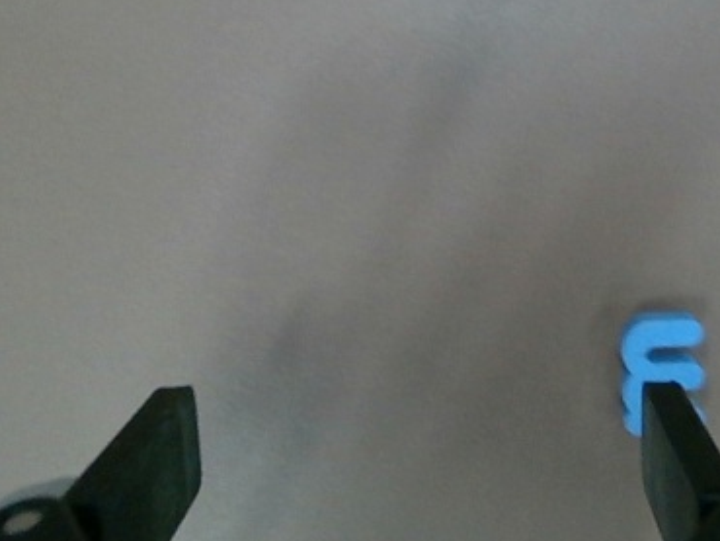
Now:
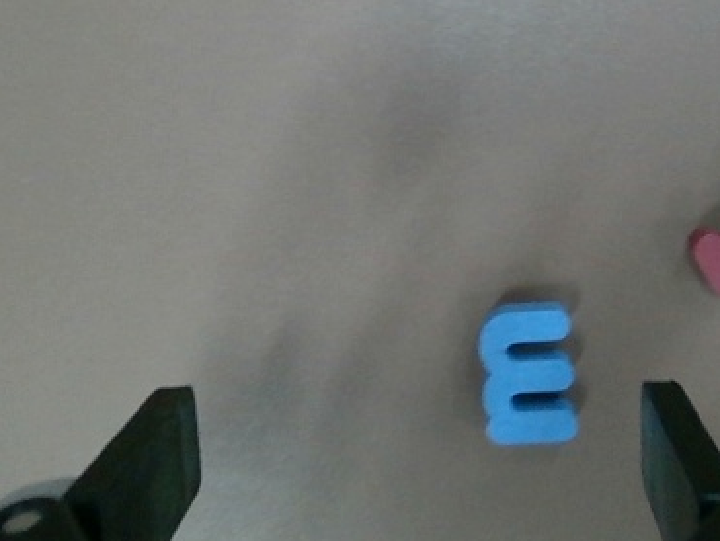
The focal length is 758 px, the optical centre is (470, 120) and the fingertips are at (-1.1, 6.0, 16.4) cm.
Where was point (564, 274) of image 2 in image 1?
[695, 287]
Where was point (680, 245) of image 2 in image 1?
out of view
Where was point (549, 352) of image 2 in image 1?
[679, 356]
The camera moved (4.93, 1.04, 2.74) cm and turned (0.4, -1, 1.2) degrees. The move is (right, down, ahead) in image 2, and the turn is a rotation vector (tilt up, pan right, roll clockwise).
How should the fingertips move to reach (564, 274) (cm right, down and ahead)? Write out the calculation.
In image 1: (695, 287)
Lens distortion: small
With the camera's turn undone = (695, 287) rotated by (-0.4, 1, -1.2) degrees = (713, 289)
Disparity in x = 713 - 564 = 149 px
Pixels from centre = 713 - 470 = 243 px
Depth = (focal length * move right - pixels from centre * move ahead) / disparity = (758 * 4.93 - 243 * 2.74) / 149 = (3736.94 - 665.82) / 149 = 3071.12 / 149 = 20.6 cm
Right of the camera = (x - centre x) * depth / focal length = (564 - 470) * 20.6 / 758 = 2.6 cm
Down from the camera = (y - centre y) * depth / focal length = (274 - 120) * 20.6 / 758 = 4.2 cm
From the fingertips = (right, down, depth) - fingertips = (2.6, 4.2, 20.6) - (-1.1, 6.0, 16.4) = (3.7, -1.8, 4.2) cm
Would closing now pinch that exact spot? no
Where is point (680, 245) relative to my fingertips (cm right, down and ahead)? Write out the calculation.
In image 1: out of view, so can't triangulate
Estimated depth ~ 20.3 cm
Right of the camera = (x - centre x) * depth / focal length = (680 - 470) * 20.3 / 758 = 5.6 cm
Down from the camera = (y - centre y) * depth / focal length = (245 - 120) * 20.3 / 758 = 3.3 cm
From the fingertips = (right, down, depth) - fingertips = (5.6, 3.3, 20.3) - (-1.1, 6.0, 16.4) = (6.7, -2.7, 3.9) cm
Would closing now pinch that exact spot? no
